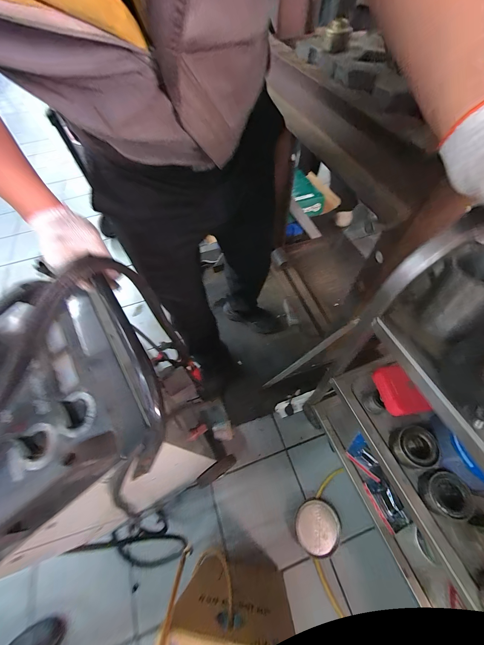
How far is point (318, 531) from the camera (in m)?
0.810
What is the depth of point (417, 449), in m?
0.479
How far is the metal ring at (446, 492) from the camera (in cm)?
46.6
